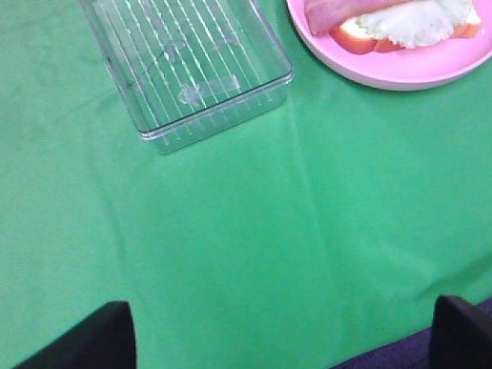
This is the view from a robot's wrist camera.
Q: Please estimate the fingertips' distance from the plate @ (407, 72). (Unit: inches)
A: 14.3 inches
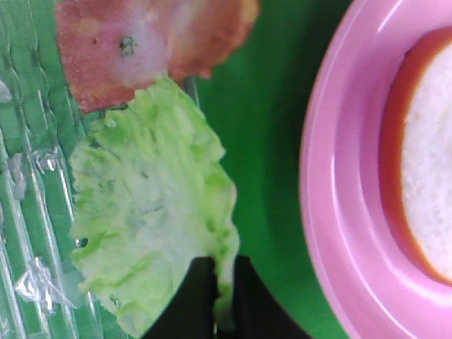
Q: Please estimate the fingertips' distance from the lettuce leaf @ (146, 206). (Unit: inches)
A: 1.6 inches
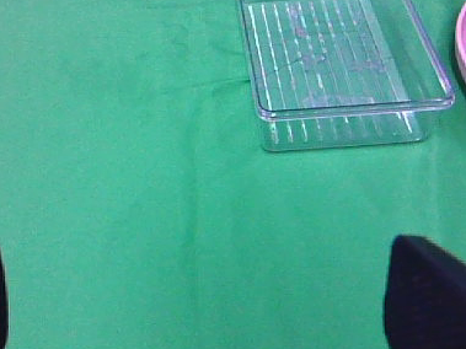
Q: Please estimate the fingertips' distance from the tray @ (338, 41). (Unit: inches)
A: 16.9 inches
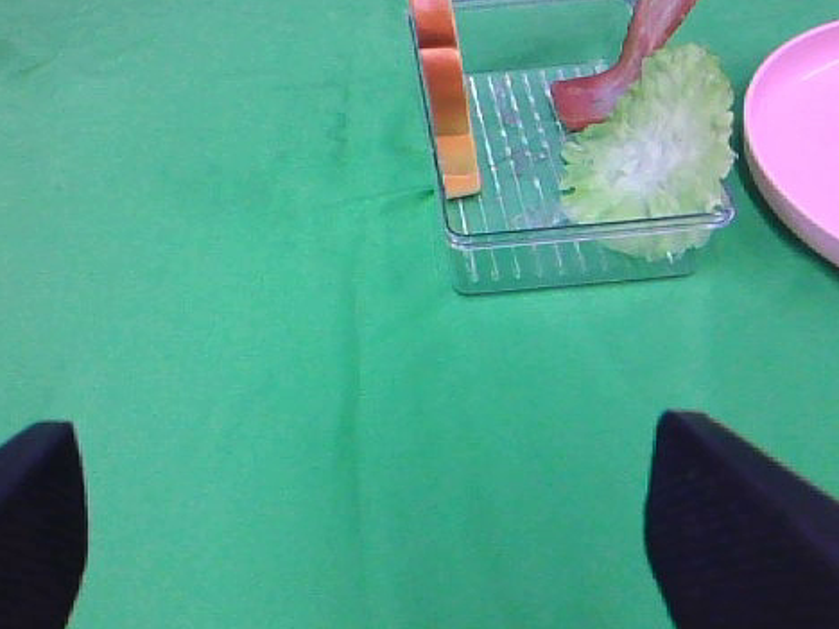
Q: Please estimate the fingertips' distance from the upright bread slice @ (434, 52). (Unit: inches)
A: 12.7 inches
